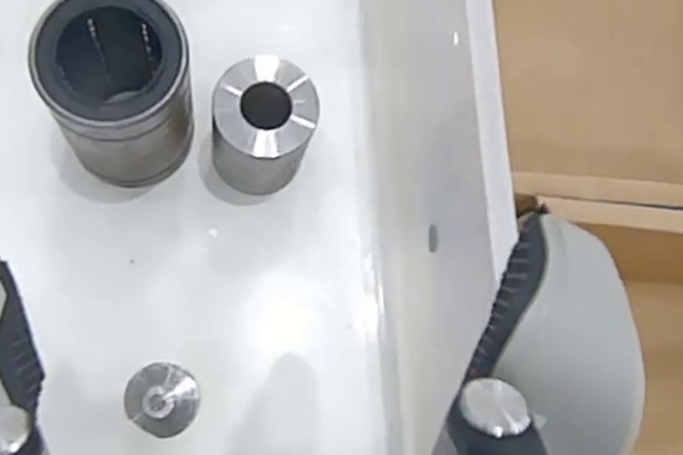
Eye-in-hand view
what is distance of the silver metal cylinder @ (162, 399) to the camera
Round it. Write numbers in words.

twenty-three centimetres

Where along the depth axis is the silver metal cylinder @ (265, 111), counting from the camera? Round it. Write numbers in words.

twenty-five centimetres

